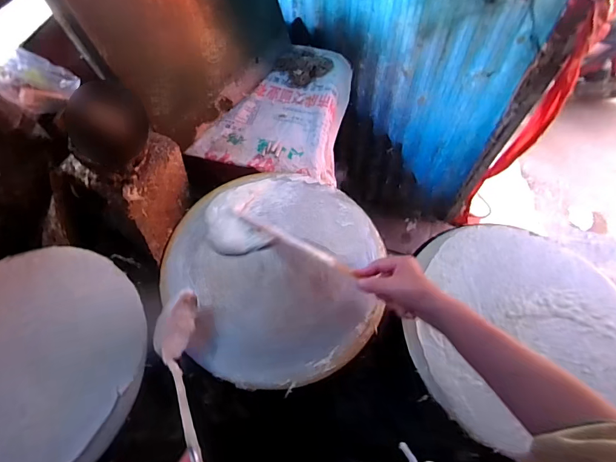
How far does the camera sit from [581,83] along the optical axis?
85.22 inches

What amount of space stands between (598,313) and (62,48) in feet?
3.863

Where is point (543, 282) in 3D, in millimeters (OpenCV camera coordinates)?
(399, 85, 700)

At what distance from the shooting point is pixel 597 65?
2.101 metres

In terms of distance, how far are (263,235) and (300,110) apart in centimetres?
48.6

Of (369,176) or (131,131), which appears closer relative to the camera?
(131,131)

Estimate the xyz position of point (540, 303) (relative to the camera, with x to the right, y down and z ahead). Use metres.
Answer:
(0.381, 0.116, 0.680)

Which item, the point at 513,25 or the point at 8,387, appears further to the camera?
the point at 513,25

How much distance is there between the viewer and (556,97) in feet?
3.458

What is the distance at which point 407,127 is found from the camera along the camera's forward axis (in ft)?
4.164

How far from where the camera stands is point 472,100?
1.106 meters

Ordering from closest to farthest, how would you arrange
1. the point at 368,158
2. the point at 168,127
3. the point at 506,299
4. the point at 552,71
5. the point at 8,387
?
the point at 8,387 < the point at 506,299 < the point at 168,127 < the point at 552,71 < the point at 368,158

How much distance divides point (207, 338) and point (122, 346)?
0.423ft

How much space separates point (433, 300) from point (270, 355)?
262 millimetres

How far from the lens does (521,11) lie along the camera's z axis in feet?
2.799

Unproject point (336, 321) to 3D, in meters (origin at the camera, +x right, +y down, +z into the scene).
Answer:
(0.041, 0.138, 0.609)

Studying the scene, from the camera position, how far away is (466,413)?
0.599 metres

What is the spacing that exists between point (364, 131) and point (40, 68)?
977 millimetres

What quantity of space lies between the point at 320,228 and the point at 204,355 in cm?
28.3

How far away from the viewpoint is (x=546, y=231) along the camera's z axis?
6.200 ft

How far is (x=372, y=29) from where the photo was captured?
1.021m

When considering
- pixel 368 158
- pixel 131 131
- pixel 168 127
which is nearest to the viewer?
pixel 131 131

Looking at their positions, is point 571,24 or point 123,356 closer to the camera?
point 123,356
